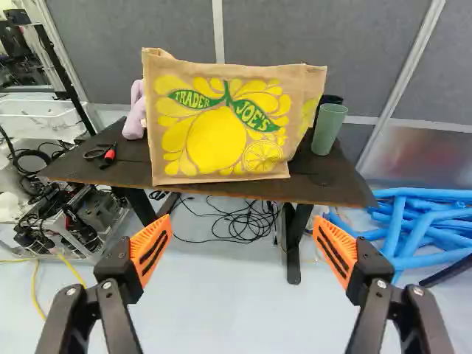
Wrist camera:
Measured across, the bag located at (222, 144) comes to 42.7 cm.
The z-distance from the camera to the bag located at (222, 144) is 51.5 cm.
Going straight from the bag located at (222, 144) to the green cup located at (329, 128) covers 39.5 cm.
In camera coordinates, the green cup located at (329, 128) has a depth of 63.0 cm.
